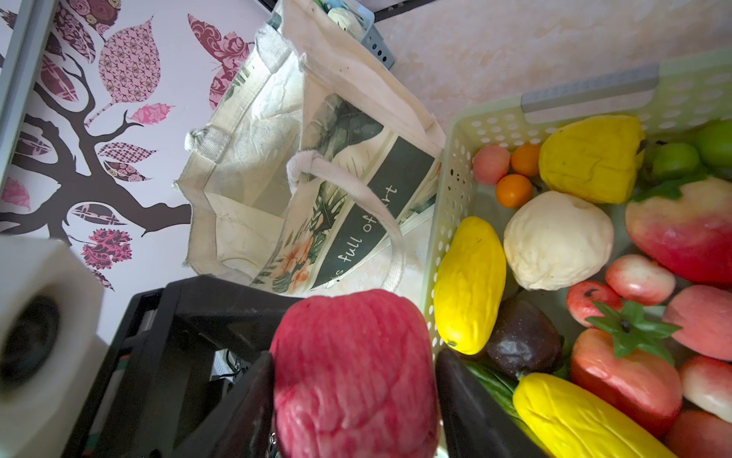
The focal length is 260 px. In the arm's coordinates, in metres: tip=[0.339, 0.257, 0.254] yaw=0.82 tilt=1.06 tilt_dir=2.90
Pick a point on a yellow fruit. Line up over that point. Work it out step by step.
Yellow fruit: pixel (471, 272)
Going straight down, the gripper lands at: (352, 363)
Error right in the picture ≈ 0.002 m
Error up in the picture ≈ 0.054 m
Picture right, in the arm's axes = (cos(yaw), sin(yaw)) = (cos(0.82), sin(0.82)) = (0.682, 0.731)
Picture up, in the arm's axes = (-sin(yaw), cos(yaw)) = (-0.731, 0.682)
Move = error right * picture right + error up * picture up = 0.002 * (0.682, 0.731) + 0.054 * (-0.731, 0.682) = (-0.038, 0.038) m
Goal = tip + move = (0.339, 0.257) + (-0.038, 0.038) = (0.301, 0.295) m
Length of the move = sqrt((-0.038)^2 + 0.038^2) = 0.054 m
Lined up before moving (within 0.02 m)? 0.054 >= 0.02, so no
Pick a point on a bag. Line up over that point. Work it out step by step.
Bag: pixel (313, 96)
Going straight down, the gripper lands at: (352, 363)
Error right in the picture ≈ -0.038 m
Error up in the picture ≈ 0.151 m
Picture right, in the arm's axes = (cos(yaw), sin(yaw)) = (cos(0.82), sin(0.82)) = (0.682, 0.731)
Picture up, in the arm's axes = (-sin(yaw), cos(yaw)) = (-0.731, 0.682)
Move = error right * picture right + error up * picture up = -0.038 * (0.682, 0.731) + 0.151 * (-0.731, 0.682) = (-0.136, 0.075) m
Goal = tip + move = (0.339, 0.257) + (-0.136, 0.075) = (0.203, 0.332) m
Length of the move = sqrt((-0.136)^2 + 0.075^2) = 0.155 m
Lined up before moving (within 0.02 m)? 0.155 >= 0.02, so no
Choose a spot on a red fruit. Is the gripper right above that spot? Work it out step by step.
Red fruit: pixel (588, 291)
Going straight down, the gripper lands at: (352, 363)
Error right in the picture ≈ 0.073 m
Error up in the picture ≈ 0.036 m
Picture right, in the arm's axes = (cos(yaw), sin(yaw)) = (cos(0.82), sin(0.82)) = (0.682, 0.731)
Picture up, in the arm's axes = (-sin(yaw), cos(yaw)) = (-0.731, 0.682)
Move = error right * picture right + error up * picture up = 0.073 * (0.682, 0.731) + 0.036 * (-0.731, 0.682) = (0.023, 0.078) m
Goal = tip + move = (0.339, 0.257) + (0.023, 0.078) = (0.362, 0.335) m
Length of the move = sqrt(0.023^2 + 0.078^2) = 0.081 m
Lined up (within 0.02 m)? 0.081 >= 0.02, so no
